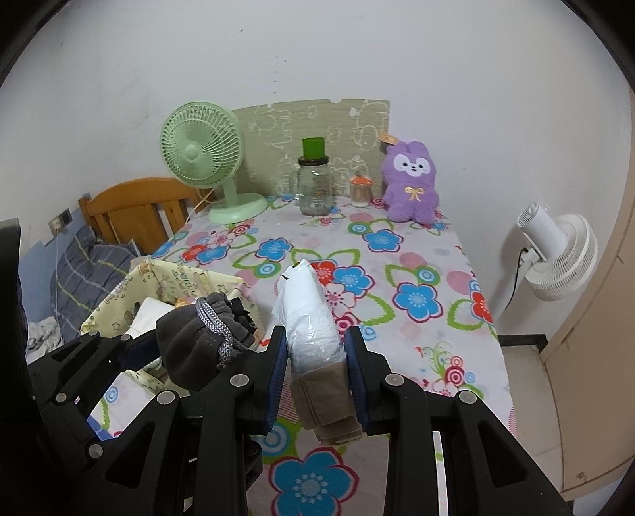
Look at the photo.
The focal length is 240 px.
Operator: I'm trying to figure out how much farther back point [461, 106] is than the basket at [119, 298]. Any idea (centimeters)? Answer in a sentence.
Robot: Depth difference is 18.1cm.
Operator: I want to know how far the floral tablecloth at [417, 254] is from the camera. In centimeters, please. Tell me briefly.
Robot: Roughly 43.9cm.
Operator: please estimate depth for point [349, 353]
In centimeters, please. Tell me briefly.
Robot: 10.3cm.
